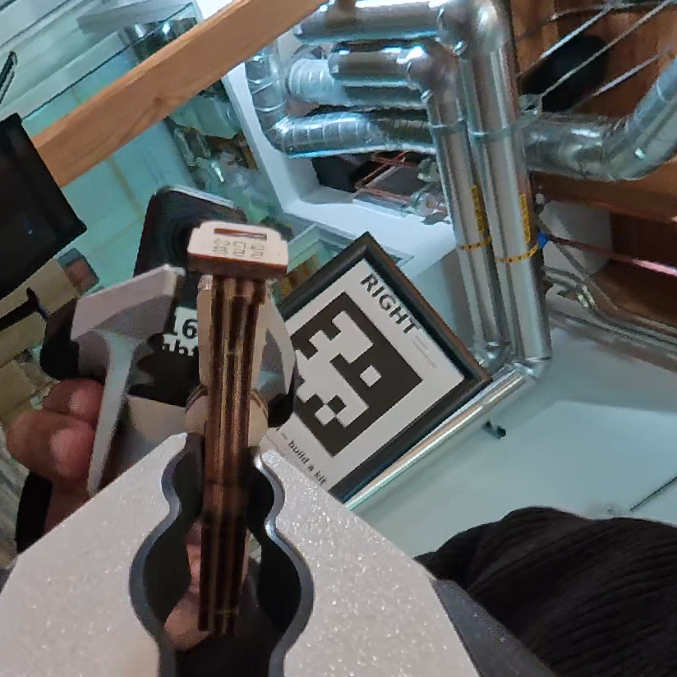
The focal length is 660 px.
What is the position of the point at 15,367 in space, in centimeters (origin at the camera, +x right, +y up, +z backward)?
(-210.4, -21.5, -415.4)

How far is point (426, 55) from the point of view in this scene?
291.4 cm

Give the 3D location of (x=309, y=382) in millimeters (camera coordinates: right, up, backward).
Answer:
(-38, -66, -845)

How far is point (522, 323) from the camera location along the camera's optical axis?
10.775 ft

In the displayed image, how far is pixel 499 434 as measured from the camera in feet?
10.971

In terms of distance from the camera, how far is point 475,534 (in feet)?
1.425

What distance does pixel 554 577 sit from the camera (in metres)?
0.376

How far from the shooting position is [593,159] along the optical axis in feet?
9.138

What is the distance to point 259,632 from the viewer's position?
1.091ft

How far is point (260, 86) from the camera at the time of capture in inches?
167.09
